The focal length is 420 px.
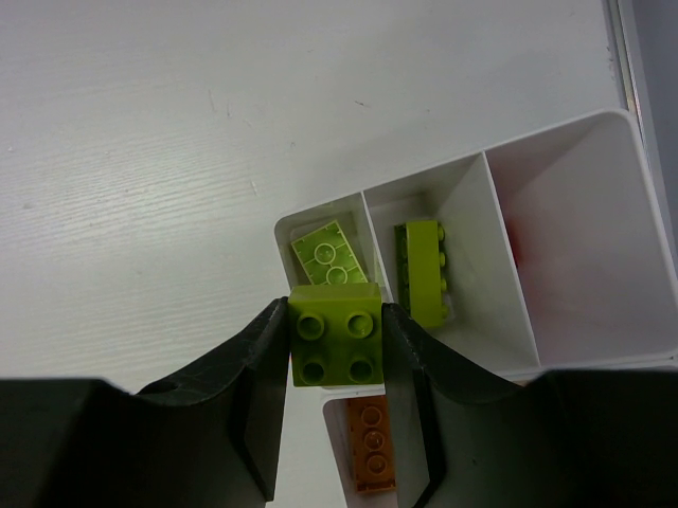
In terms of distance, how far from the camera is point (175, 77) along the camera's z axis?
0.28m

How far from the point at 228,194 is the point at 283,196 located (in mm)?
37

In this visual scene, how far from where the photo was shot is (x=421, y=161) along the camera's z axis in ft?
0.92

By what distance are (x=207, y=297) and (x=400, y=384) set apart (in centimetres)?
21.0

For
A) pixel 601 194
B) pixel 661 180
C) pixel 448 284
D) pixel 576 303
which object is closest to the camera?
pixel 601 194

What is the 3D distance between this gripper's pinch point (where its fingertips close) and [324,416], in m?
0.09

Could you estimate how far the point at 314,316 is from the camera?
0.13 metres

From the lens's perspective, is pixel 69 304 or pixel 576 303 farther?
pixel 69 304

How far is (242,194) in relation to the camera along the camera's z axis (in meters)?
0.28

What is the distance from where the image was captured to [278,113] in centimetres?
27.9

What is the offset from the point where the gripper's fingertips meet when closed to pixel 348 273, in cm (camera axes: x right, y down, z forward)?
(0.8, -0.8, 10.9)

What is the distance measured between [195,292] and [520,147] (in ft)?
0.70

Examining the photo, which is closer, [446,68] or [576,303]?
[576,303]

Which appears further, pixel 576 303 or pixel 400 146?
pixel 400 146

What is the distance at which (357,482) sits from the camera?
265 mm

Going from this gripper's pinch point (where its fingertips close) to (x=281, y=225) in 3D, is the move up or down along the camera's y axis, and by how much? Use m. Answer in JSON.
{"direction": "up", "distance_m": 0.034}

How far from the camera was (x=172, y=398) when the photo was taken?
0.210ft

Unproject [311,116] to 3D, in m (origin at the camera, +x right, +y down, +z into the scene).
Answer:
(-0.016, -0.091, 0.279)

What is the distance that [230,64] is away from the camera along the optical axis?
278 millimetres

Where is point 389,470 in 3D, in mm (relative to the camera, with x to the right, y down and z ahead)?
(35, 141, 267)

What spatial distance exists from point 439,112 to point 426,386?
245 mm

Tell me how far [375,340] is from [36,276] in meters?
0.26

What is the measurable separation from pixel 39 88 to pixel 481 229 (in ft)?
0.97

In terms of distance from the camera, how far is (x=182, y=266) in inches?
10.98

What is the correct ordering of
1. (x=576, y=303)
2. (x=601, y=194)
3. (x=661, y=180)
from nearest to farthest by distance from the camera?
1. (x=601, y=194)
2. (x=576, y=303)
3. (x=661, y=180)

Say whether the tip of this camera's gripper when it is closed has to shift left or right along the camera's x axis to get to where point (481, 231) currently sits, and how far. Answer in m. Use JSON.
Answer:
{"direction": "right", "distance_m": 0.067}

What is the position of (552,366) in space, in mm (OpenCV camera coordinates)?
(90, 47, 172)
